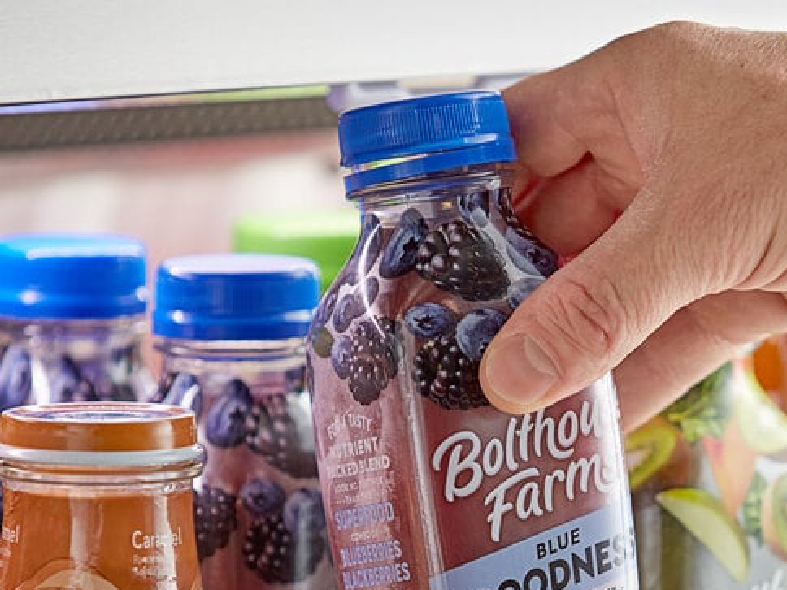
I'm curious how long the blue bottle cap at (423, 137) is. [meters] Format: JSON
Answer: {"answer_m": 0.039}
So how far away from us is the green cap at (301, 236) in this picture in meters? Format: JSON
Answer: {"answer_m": 0.757}
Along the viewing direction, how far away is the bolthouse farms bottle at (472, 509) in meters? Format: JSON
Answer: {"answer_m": 0.606}
